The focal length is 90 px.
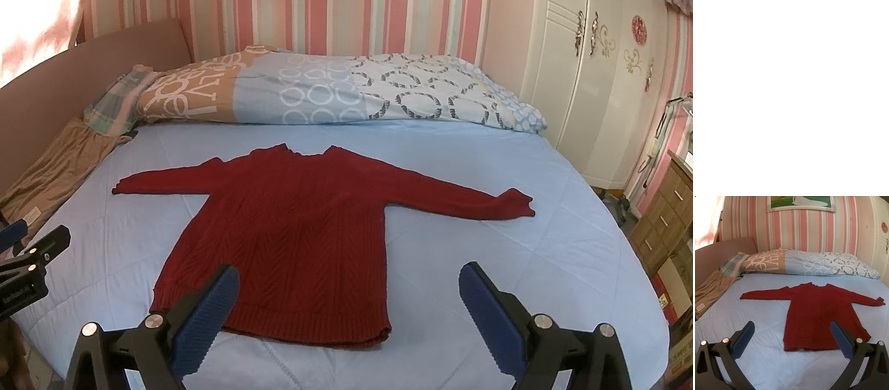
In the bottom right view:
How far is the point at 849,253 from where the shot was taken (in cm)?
152.8

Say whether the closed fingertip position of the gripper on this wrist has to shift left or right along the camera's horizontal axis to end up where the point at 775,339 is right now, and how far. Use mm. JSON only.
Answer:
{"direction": "left", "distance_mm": 71}

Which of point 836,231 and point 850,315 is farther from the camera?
point 836,231

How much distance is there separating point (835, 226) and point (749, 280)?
1.77 m

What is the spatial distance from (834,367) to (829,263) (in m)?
0.97

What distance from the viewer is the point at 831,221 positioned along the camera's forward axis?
1.25 metres

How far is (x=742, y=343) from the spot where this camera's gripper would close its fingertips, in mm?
78

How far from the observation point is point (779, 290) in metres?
0.69

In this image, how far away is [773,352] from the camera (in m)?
0.31

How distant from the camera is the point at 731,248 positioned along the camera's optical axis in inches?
42.76

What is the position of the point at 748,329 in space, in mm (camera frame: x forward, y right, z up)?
(91, -50, -42)

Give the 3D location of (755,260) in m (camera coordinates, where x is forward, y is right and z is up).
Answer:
(1.001, -0.438, 0.398)

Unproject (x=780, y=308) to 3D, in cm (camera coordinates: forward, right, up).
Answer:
(53.5, -6.7, -9.0)

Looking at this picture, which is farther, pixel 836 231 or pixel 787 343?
pixel 836 231

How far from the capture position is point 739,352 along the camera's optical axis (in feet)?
0.21

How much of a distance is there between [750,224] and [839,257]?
6.253 ft

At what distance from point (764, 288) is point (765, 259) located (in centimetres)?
41.9

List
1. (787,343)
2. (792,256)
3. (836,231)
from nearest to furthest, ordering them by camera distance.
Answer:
1. (787,343)
2. (792,256)
3. (836,231)

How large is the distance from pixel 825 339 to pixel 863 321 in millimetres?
274

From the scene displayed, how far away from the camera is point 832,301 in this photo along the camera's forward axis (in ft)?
1.81

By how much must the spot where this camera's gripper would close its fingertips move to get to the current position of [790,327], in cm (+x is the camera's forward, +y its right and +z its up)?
(26.5, -0.9, -12.0)

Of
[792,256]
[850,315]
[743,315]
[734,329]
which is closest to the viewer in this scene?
[734,329]

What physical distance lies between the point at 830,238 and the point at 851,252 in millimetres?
543

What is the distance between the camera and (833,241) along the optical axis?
4.845 ft

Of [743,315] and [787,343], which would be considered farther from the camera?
[743,315]

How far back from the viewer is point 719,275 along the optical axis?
2.716ft

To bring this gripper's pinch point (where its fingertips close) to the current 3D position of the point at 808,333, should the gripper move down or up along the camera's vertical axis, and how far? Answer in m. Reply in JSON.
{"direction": "down", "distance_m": 0.136}
